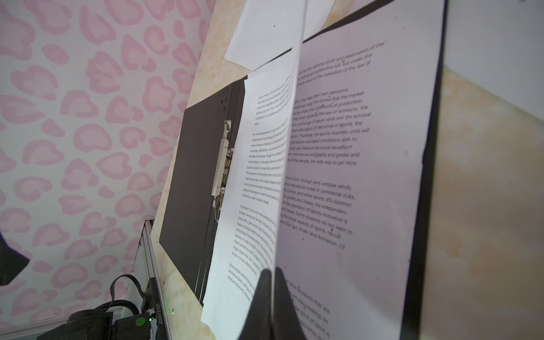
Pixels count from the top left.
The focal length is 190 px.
The distance between the lens and the point at column 255, row 16 is 293 mm.
From the viewpoint, the point at column 78, row 120 is farther than the point at column 364, row 84 by approximately 309 mm.
As for the point at column 147, row 272 and the point at column 443, row 189, the farther away is the point at column 147, row 272.
The real-world distance between the point at column 147, row 272 and the point at column 364, row 84 is approximately 594 mm.
The point at column 459, row 88 and the point at column 46, row 49 are 662 mm apart.
